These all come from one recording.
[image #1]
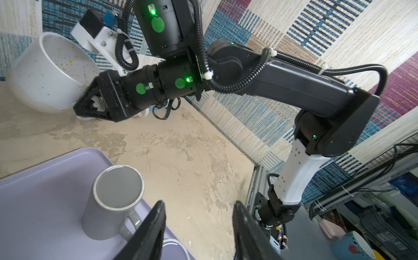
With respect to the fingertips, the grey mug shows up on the left side of the frame.
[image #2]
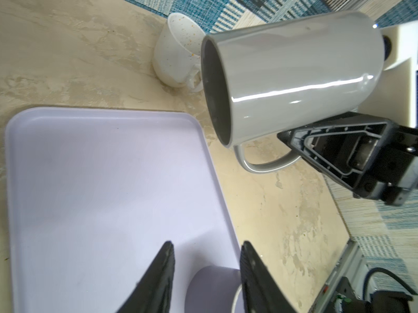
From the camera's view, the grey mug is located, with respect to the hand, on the right.
